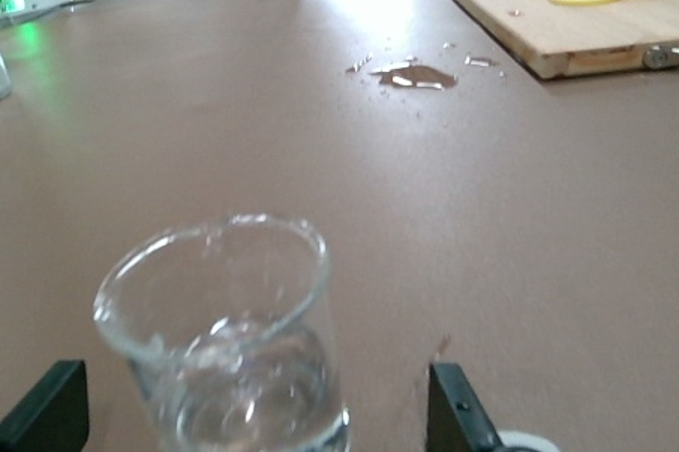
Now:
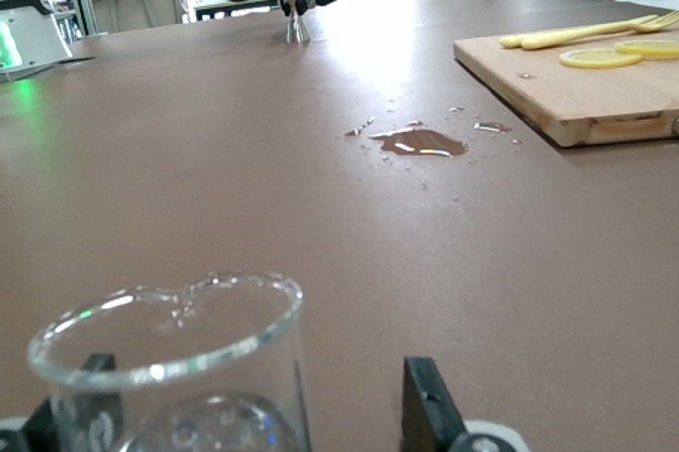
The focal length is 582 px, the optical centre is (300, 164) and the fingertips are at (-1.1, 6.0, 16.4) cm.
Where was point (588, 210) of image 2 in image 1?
[560, 133]
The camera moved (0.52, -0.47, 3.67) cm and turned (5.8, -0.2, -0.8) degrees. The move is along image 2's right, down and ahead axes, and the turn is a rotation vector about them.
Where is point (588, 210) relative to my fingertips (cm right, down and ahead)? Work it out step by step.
In image 1: (560, 133)
Lens distortion: small
Without the rotation = (560, 133) rotated by (-5.8, 0.2, 0.8) degrees = (562, 196)
Disparity in x = 562 - 588 = -26 px
Pixels from centre = 562 - 300 = 262 px
Depth = (focal length * move right - pixels from centre * move ahead) / disparity = (582 * 0.52 - 262 * 3.67) / (-26) = (302.64 - 961.54) / (-26) = -658.9 / (-26) = 25.3 cm
Right of the camera = (x - centre x) * depth / focal length = (588 - 300) * 25.3 / 582 = 12.5 cm
Down from the camera = (y - centre y) * depth / focal length = (210 - 164) * 25.3 / 582 = 2.0 cm
From the fingertips = (right, down, depth) - fingertips = (12.5, 2.0, 25.3) - (-1.1, 6.0, 16.4) = (13.6, -4.0, 8.9) cm
Between the fingers? no
